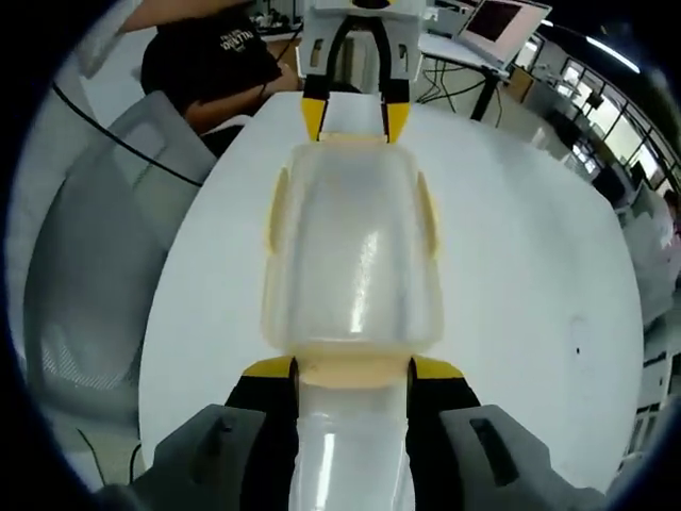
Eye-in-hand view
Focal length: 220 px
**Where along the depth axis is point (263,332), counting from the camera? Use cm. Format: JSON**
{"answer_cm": 19.1}

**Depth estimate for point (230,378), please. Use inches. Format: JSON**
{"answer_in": 6.7}

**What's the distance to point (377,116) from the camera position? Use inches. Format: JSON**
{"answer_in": 14.0}

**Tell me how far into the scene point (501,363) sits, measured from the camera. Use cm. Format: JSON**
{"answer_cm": 18.7}

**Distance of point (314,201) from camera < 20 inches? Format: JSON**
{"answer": true}

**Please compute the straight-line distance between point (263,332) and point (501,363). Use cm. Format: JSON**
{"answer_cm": 25.2}

